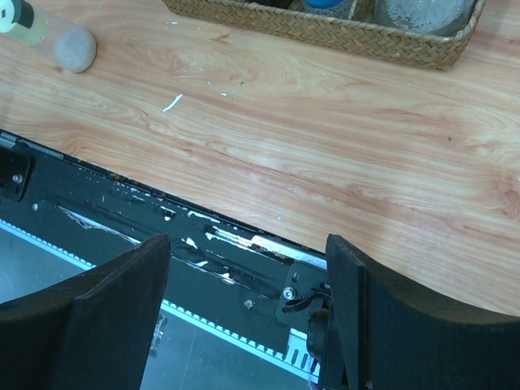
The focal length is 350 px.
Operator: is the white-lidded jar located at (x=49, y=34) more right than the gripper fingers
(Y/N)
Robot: N.
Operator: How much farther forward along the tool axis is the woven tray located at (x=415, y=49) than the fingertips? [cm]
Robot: 22 centimetres.
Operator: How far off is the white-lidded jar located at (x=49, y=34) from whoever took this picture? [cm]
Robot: 43 centimetres.
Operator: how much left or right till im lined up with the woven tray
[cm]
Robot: Right by 14 centimetres.
